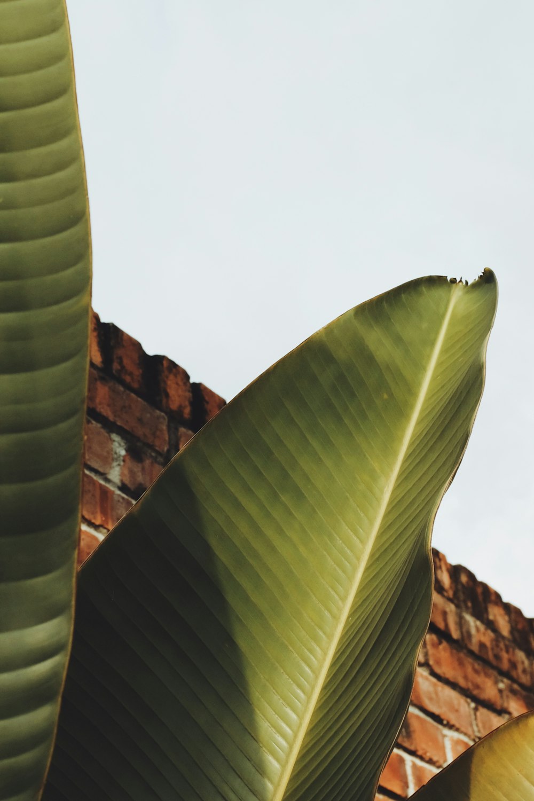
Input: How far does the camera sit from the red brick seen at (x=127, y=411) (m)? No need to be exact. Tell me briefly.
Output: About 2.1 m from the camera.
